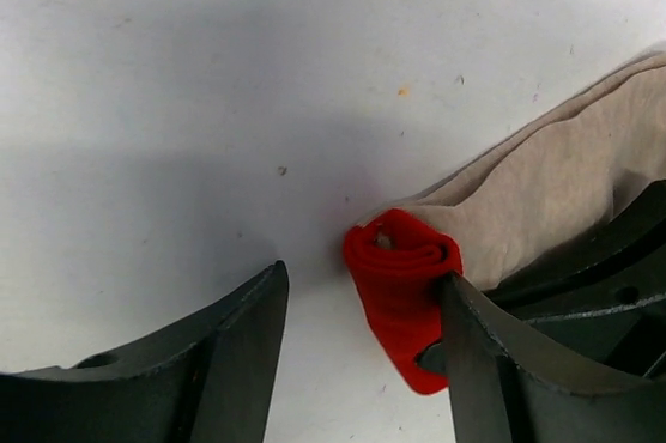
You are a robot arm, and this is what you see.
Should someone push the beige sock @ x=568, y=171 rightward, as the camera sees it, to bring it within the gripper's reach?
=> No
Looking from the camera, where would a wedge on the red cuff @ x=395, y=278 stop it from drifting sideways into the beige sock @ x=568, y=171, right or left?
=> Right
